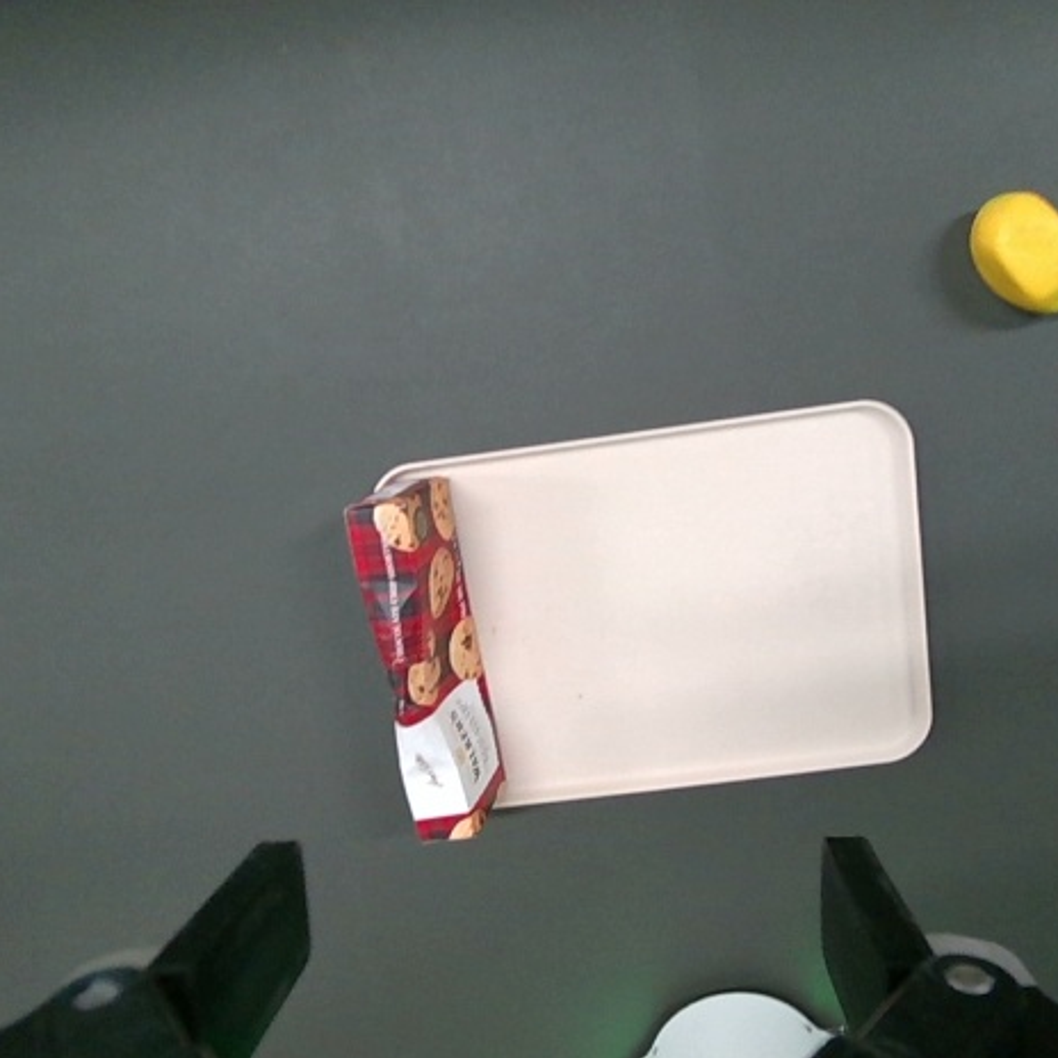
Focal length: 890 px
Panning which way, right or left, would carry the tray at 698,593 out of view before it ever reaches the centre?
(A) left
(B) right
(A)
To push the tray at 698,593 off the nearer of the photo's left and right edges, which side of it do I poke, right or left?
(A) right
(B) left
(B)
